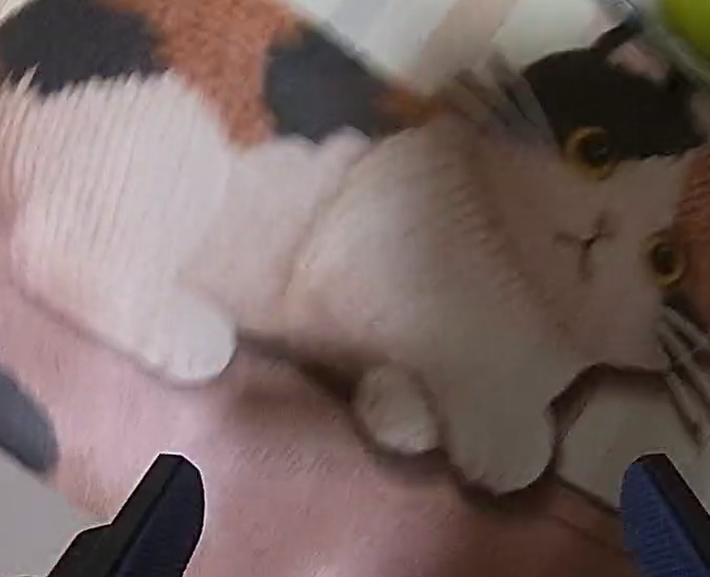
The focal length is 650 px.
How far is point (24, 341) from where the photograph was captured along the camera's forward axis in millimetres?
174

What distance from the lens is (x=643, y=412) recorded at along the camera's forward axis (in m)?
0.176

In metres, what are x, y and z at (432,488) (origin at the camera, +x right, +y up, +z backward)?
(0.021, -0.056, -0.175)

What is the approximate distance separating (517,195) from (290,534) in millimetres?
116

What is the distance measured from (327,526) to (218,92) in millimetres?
127

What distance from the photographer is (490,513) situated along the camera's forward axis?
0.175 m

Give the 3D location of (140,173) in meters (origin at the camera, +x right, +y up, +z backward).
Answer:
(-0.061, 0.032, -0.175)

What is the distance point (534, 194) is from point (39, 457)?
16.5 centimetres

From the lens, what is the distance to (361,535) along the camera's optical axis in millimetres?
175

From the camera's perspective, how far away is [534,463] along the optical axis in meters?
0.175

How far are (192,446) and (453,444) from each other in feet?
0.240

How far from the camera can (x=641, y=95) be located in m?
0.177

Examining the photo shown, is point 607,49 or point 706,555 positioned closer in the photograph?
point 706,555

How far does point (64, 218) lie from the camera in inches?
6.88

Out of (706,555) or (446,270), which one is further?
(446,270)

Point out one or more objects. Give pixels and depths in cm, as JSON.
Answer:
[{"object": "cat mat", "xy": [362, 203], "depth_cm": 17.6}]

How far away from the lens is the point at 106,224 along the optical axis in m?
0.175
